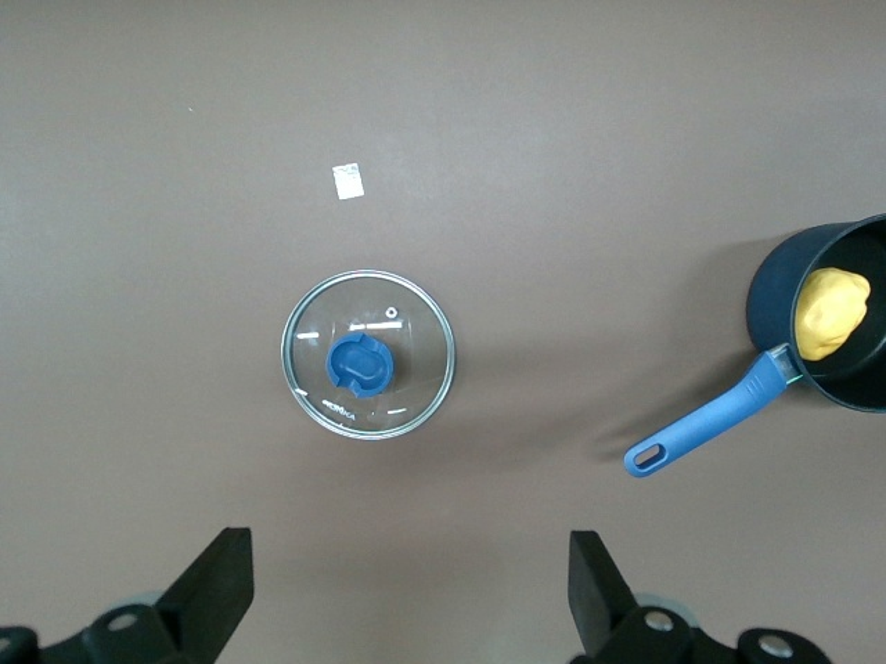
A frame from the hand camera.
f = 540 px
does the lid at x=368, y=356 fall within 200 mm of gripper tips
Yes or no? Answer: No
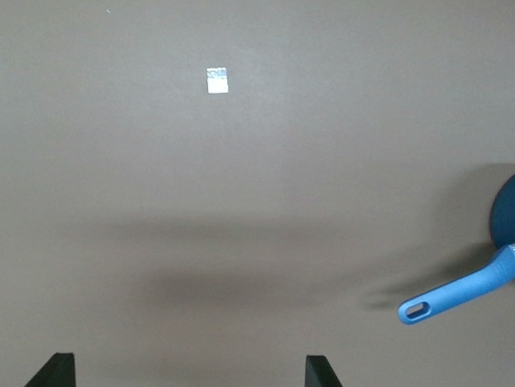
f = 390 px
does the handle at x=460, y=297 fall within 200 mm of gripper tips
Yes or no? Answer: No
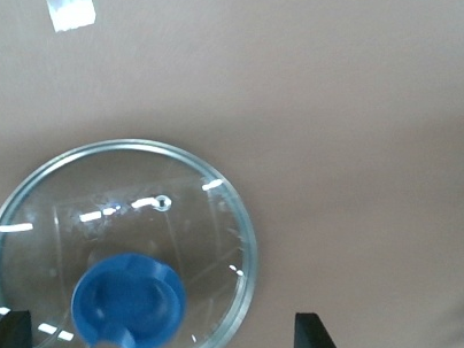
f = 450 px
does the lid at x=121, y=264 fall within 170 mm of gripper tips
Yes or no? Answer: Yes
